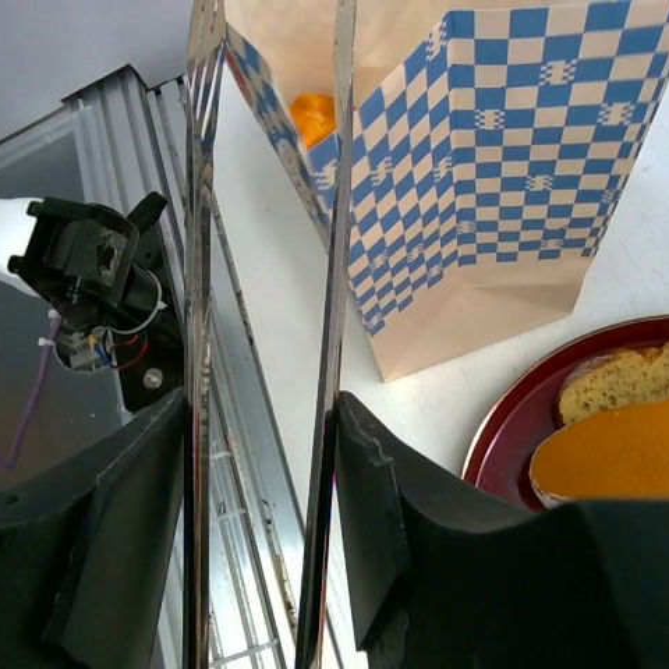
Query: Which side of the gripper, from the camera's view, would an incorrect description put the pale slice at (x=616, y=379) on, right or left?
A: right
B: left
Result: B
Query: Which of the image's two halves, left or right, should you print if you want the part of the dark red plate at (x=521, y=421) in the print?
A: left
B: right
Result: B
